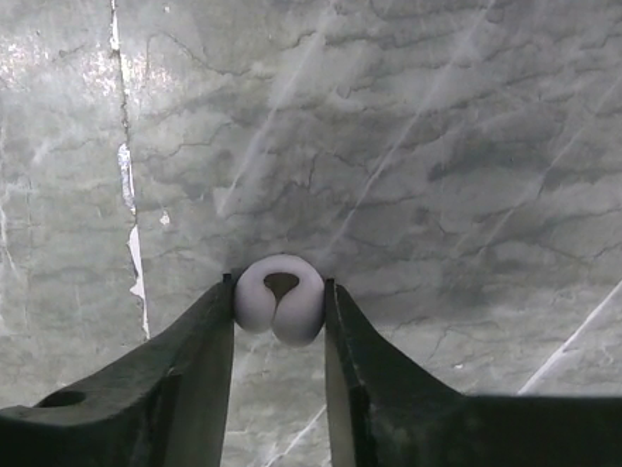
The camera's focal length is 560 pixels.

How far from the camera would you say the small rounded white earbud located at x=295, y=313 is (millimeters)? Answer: 145 mm
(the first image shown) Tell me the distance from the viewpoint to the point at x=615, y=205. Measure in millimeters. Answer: 137 mm
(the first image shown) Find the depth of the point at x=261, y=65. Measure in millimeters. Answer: 117 mm
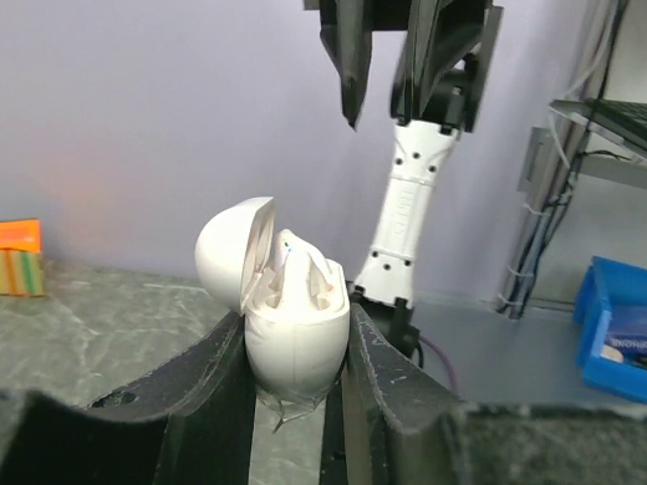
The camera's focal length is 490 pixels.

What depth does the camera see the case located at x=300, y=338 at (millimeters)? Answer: 103 mm
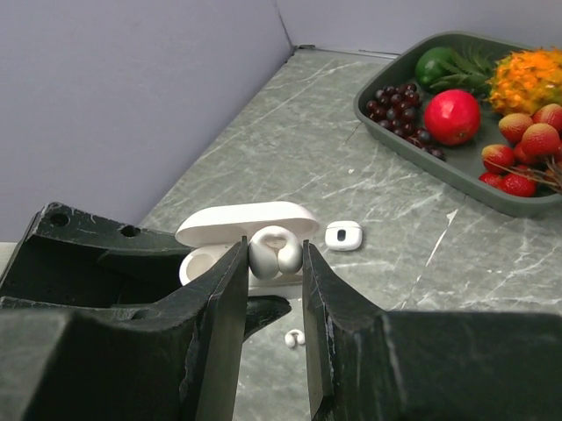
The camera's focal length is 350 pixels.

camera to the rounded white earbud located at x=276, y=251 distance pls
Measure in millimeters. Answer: 151 mm
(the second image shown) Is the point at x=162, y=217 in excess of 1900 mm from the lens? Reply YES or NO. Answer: NO
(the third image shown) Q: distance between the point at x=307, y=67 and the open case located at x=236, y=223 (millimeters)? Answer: 736 mm
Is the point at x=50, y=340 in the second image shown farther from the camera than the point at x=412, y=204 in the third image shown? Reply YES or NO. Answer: YES
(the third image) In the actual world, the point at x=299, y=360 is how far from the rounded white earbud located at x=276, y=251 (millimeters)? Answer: 344 mm
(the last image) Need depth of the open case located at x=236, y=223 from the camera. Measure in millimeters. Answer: 152 mm
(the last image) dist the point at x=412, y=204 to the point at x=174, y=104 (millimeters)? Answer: 498 mm
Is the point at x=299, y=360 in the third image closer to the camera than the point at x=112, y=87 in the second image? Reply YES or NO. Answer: YES
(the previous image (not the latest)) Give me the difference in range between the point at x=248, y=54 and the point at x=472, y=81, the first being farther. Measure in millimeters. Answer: 221 mm
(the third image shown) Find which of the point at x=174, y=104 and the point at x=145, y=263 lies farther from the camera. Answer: the point at x=174, y=104
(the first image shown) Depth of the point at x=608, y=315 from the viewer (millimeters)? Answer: 157 mm
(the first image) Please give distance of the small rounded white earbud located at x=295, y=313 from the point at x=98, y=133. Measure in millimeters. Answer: 66 mm
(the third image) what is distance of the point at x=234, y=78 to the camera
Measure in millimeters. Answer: 790 mm
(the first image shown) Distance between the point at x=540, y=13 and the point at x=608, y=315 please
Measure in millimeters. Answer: 89 mm
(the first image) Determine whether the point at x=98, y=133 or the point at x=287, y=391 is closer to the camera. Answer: the point at x=98, y=133
